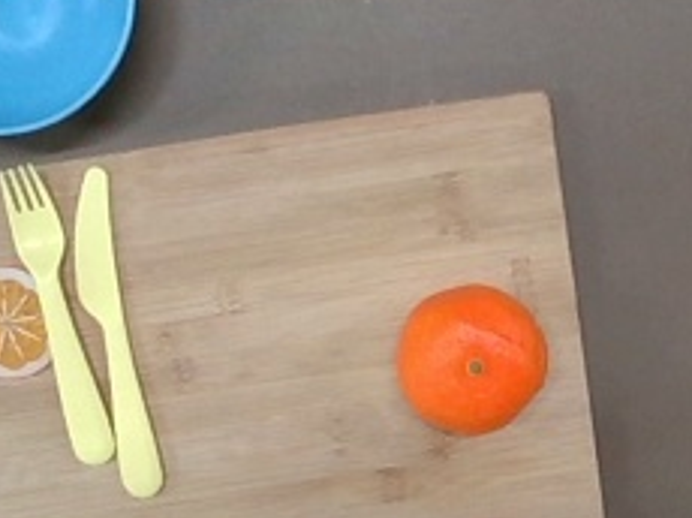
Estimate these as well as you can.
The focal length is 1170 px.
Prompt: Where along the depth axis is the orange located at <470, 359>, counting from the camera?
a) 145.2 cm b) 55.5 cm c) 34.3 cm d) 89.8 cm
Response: b

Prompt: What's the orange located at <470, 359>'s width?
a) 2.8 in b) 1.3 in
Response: a

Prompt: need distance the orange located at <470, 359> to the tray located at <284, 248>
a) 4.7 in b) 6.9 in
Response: a

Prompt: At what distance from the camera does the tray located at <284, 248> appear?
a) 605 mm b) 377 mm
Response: a

